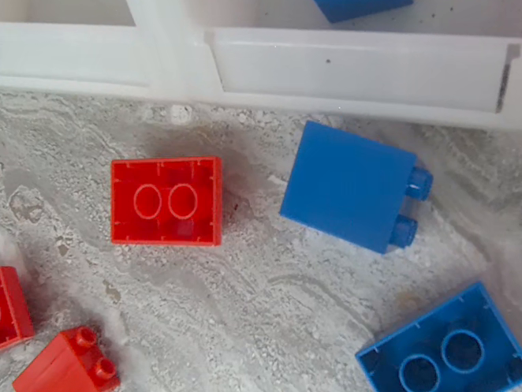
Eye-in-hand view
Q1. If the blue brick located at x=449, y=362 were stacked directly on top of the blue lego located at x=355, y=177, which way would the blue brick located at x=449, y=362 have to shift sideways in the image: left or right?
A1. Left.

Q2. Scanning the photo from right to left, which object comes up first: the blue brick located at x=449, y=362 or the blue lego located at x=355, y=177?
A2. The blue brick.

